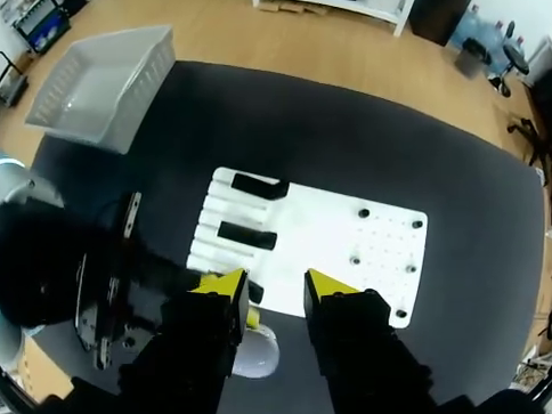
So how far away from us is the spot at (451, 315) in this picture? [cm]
Its depth is about 25.9 centimetres.

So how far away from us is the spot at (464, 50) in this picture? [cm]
Its depth is about 108.3 centimetres.

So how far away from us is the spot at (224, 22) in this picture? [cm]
Its depth is about 136.1 centimetres.

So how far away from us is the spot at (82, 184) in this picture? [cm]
Its depth is about 32.0 centimetres.

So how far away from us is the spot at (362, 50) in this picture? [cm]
Its depth is about 126.8 centimetres.

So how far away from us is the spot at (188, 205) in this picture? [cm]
Its depth is about 30.8 centimetres.

